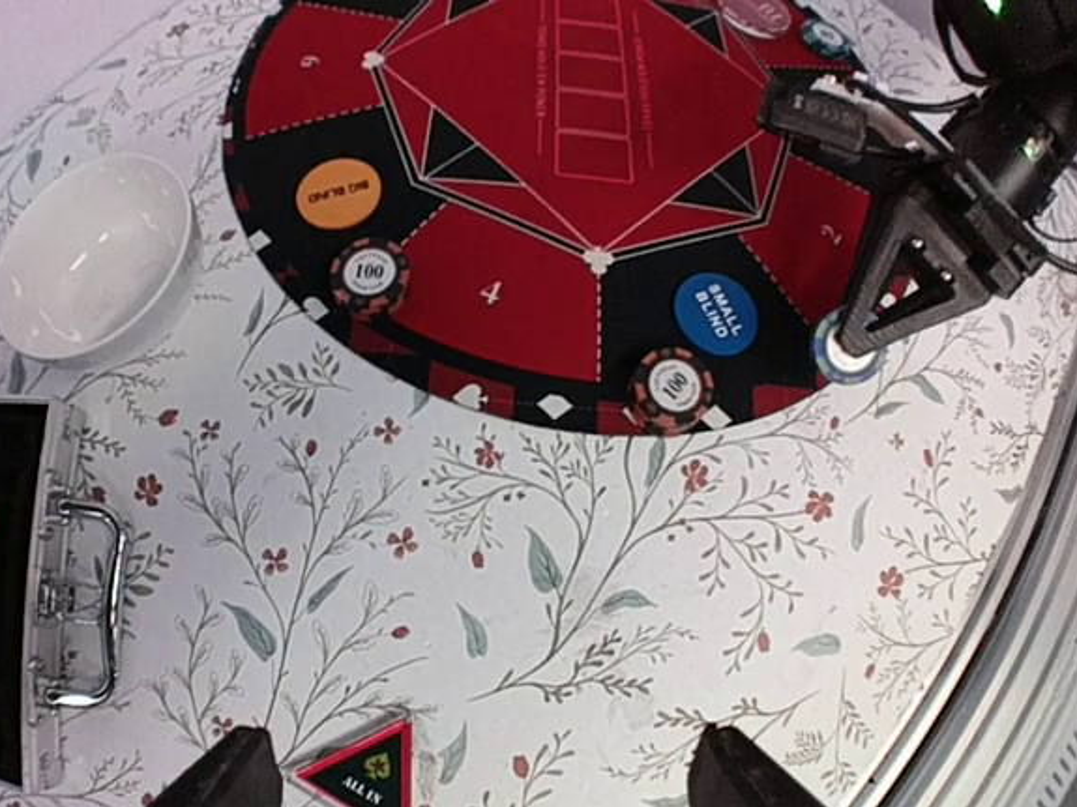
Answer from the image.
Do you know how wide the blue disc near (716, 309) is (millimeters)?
approximately 48 mm
